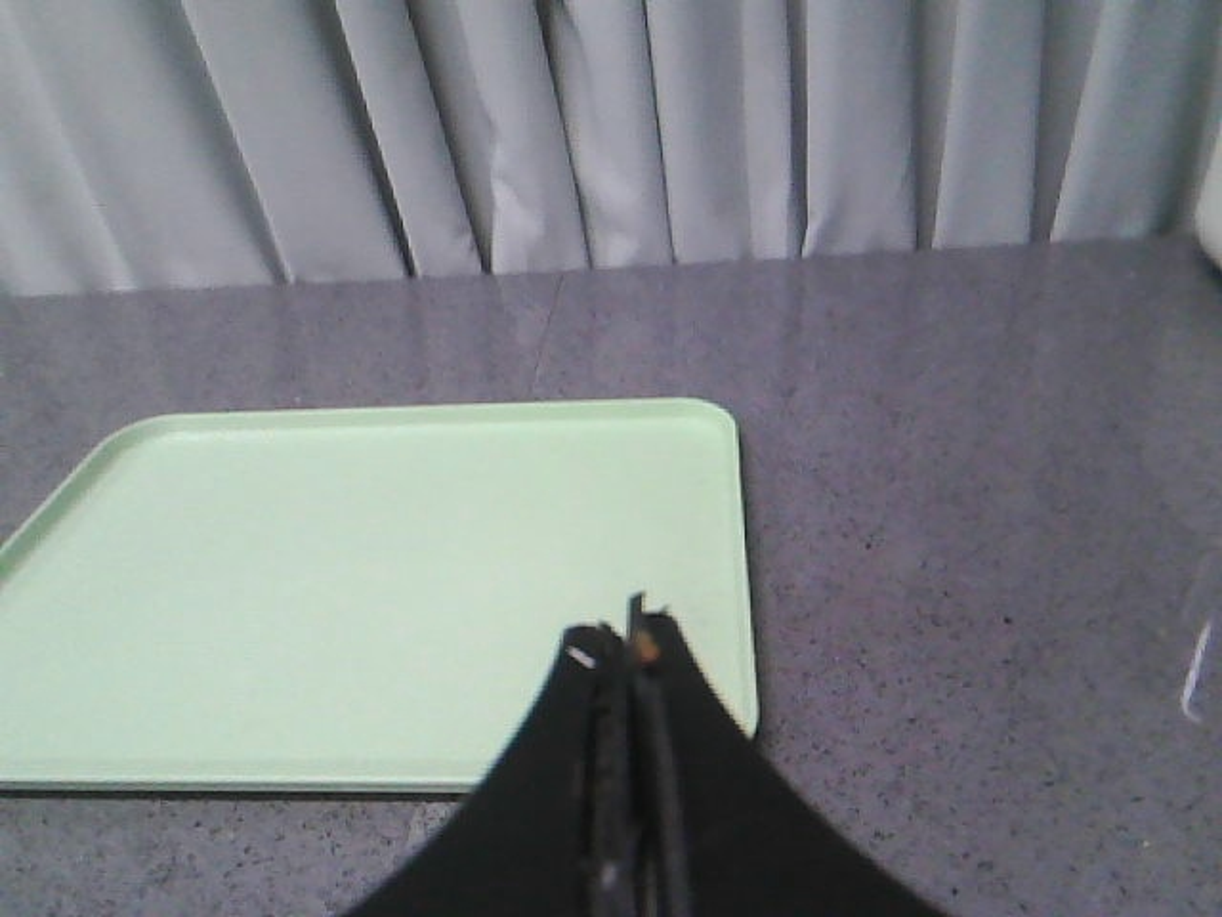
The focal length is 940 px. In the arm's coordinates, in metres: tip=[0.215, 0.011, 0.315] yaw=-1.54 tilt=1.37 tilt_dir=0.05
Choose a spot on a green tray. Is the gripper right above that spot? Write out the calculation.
Green tray: pixel (277, 600)
Going straight down, the gripper lands: below the picture
Gap right in the picture ≈ -0.184 m
Gap up in the picture ≈ 0.254 m
Picture right, in the arm's axes = (cos(yaw), sin(yaw)) = (cos(-1.54), sin(-1.54)) = (0.031, -1.000)
Picture up, in the arm's axes = (-sin(yaw), cos(yaw)) = (1.000, 0.031)
Move = gap right × picture right + gap up × picture up = -0.184 × (0.031, -1.000) + 0.254 × (1.000, 0.031) = (0.248, 0.192) m
Target = tip + move = (0.215, 0.011) + (0.248, 0.192) = (0.463, 0.203) m
Length of the move = √(0.248² + 0.192²) = 0.314 m
Lined up (within 0.02 m)? 0.314 ≥ 0.02, so no
